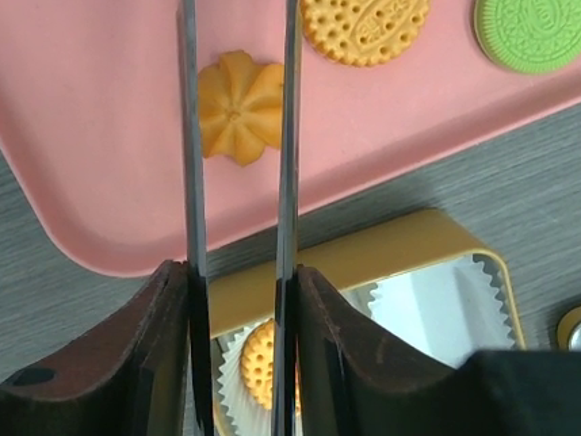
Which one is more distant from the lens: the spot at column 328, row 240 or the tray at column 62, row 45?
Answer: The spot at column 328, row 240
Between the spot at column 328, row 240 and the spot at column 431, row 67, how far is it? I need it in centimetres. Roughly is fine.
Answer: ~8 centimeters
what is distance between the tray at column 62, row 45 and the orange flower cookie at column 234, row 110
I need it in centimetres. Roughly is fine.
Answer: ~7 centimeters
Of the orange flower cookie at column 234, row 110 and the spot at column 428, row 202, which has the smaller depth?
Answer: The orange flower cookie at column 234, row 110
